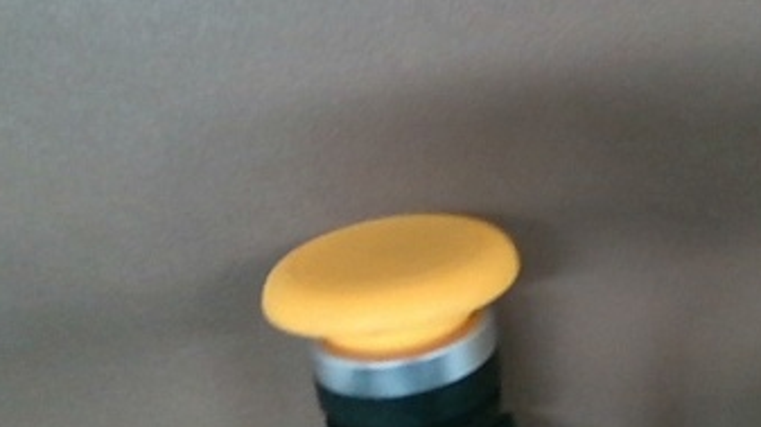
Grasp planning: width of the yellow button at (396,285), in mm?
38 millimeters
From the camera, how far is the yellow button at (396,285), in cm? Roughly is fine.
13 centimeters
